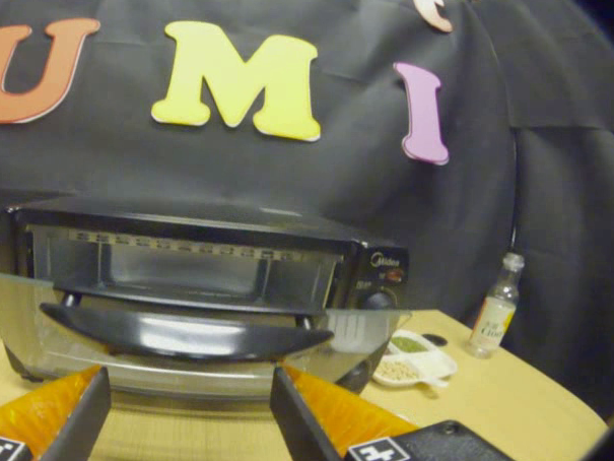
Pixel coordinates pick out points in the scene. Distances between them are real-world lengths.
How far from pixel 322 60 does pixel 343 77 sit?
2.57 inches

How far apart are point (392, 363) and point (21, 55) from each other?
3.098ft

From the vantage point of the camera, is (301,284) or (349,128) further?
(349,128)

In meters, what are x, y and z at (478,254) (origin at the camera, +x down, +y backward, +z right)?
(0.068, -0.920, 0.539)

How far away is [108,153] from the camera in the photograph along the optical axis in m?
0.521

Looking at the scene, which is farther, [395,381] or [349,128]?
[349,128]

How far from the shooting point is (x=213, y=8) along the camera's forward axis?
57.4 cm

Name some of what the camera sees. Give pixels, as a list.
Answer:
- small bottle (495, 307)
- black toaster oven (189, 264)

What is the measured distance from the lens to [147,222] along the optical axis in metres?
0.214

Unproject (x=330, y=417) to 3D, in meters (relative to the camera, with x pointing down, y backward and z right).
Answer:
(0.074, -0.101, 0.014)

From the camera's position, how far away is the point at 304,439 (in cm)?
9.4

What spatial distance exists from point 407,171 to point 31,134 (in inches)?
32.38

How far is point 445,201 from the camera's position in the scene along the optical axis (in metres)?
0.835

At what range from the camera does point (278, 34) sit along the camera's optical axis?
0.637 meters

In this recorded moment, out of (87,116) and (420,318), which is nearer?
(87,116)

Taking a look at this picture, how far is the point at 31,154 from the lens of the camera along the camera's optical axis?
1.498 ft

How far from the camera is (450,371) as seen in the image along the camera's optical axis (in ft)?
1.347

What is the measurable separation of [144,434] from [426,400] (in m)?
0.324
